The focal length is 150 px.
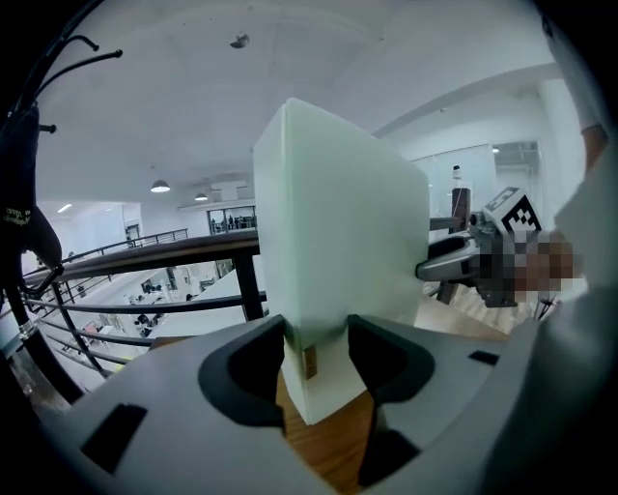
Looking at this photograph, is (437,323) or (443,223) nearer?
(437,323)

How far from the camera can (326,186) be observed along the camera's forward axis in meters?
0.074

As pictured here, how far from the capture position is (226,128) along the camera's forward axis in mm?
2621

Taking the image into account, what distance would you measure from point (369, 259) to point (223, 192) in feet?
21.379

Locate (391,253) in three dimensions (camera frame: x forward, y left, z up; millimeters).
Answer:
(111, -65, -5)

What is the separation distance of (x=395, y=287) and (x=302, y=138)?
0.443 feet

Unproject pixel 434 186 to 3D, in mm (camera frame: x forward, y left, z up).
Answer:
(2586, -2735, 1395)

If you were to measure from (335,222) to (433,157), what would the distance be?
4137 mm

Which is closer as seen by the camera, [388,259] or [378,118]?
[388,259]

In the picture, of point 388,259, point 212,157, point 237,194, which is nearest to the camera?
point 388,259

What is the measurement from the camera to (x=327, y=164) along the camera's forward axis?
0.073m

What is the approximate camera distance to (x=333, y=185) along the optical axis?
0.076m

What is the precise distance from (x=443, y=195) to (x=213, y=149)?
19.659 ft

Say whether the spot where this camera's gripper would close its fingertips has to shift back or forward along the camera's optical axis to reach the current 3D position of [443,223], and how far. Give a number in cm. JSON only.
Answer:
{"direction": "forward", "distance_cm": 65.0}

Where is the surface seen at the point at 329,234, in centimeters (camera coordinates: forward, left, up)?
(8.1, -1.0, 0.8)

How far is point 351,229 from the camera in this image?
0.089 meters

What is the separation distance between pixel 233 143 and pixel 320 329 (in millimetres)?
4871

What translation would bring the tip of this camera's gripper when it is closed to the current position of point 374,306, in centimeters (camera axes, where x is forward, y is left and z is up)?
(0.0, -4.3, 0.5)

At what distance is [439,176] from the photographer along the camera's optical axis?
2.402m

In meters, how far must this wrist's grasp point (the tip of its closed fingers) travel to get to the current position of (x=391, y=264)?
0.071

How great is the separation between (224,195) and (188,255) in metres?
6.097

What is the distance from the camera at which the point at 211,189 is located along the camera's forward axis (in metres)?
4.841

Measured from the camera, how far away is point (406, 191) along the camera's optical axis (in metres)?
0.110

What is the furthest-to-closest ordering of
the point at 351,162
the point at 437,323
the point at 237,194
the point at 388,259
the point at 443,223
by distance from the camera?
the point at 237,194, the point at 443,223, the point at 437,323, the point at 388,259, the point at 351,162

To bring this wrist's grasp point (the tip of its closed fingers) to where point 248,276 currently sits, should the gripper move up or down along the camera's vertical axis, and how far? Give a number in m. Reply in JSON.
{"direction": "down", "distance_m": 0.037}

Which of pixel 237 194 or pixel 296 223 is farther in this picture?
pixel 237 194

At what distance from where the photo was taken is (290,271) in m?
0.074
